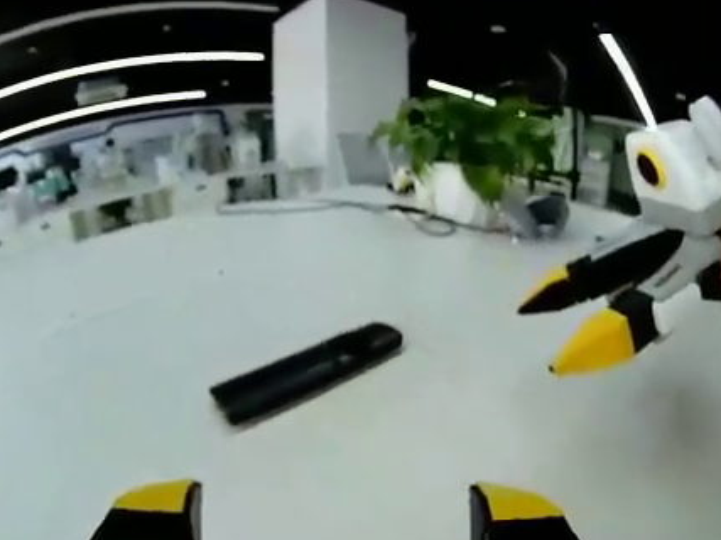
**Question:** i need the depth for the slim black plastic remote control at 306,372
Options: 3.7 inches | 5.9 inches | 2.3 inches | 9.4 inches
**Answer:** 9.4 inches

**Question:** Find the distance between the point at 206,360 and the slim black plastic remote control at 306,372.
Options: 3.6 inches | 7.9 inches | 1.6 inches | 0.8 inches
**Answer:** 3.6 inches

**Question:** What's the distance to the point at 191,361 from the camera position?
Options: 6.3 inches | 16.7 inches | 10.3 inches
**Answer:** 10.3 inches

**Question:** Estimate how far from the lens the point at 53,230 is.
Options: 136.5 inches | 66.8 inches | 569.9 inches | 278.9 inches
**Answer:** 66.8 inches

**Question:** What's the distance to the point at 206,360 from the camera position?
Options: 15.8 inches | 10.4 inches
**Answer:** 10.4 inches

**Question:** Is the point at 531,210 less than 10 inches out from the lens?
Options: Yes | No
**Answer:** No

